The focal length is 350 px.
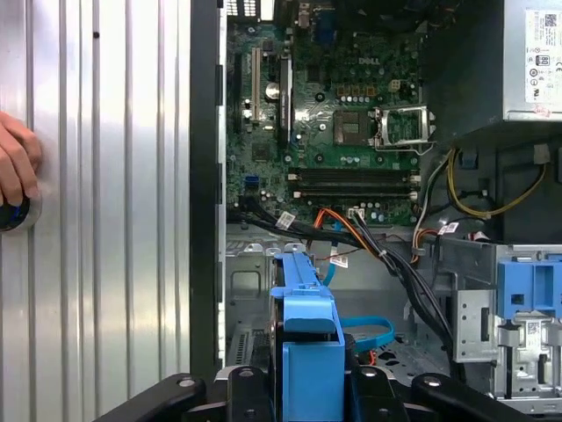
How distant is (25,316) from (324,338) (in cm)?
45.1

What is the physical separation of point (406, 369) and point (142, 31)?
0.50m

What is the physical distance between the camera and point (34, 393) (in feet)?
1.40

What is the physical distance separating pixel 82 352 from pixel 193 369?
0.25m

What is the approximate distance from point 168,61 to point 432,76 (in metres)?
0.32

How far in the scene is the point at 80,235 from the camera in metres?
0.43

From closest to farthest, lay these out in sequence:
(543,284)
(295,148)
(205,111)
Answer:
(205,111)
(543,284)
(295,148)

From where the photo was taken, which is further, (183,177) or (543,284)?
(183,177)

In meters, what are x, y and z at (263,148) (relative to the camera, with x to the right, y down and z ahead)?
(-0.019, -0.082, 0.420)

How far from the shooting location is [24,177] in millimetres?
387

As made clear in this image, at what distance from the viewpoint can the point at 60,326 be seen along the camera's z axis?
427 mm

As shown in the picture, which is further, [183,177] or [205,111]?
[183,177]

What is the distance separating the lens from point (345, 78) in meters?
0.42

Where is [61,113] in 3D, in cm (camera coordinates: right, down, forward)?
(-27.1, -12.7, 42.7)

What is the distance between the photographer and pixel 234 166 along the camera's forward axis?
419mm

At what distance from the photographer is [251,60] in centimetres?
41.6

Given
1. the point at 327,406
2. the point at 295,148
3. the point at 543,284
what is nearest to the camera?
the point at 327,406

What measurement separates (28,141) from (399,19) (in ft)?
1.43

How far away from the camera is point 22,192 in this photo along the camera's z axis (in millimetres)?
394

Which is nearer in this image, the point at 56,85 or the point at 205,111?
the point at 205,111

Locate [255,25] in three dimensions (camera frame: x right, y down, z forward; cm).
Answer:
(-2.9, -23.2, 42.0)

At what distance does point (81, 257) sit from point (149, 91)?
0.22 meters

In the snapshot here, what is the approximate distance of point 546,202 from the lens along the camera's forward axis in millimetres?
365
